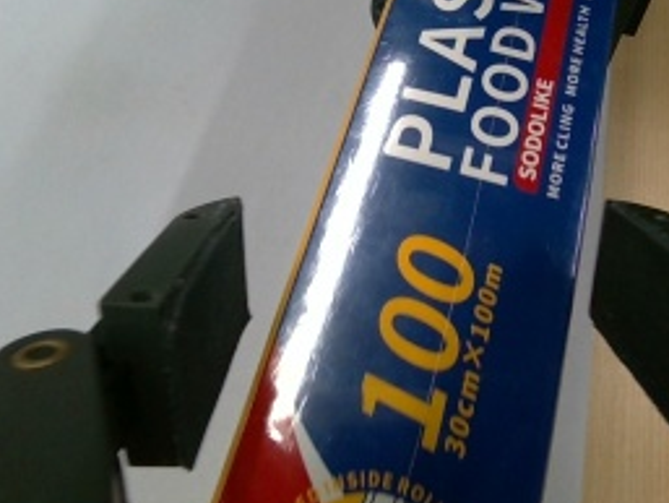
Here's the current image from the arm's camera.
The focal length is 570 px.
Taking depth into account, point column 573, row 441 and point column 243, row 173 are 160 mm apart.
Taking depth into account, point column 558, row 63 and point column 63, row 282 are 180 mm apart.
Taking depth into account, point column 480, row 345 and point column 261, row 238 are 136 mm apart.
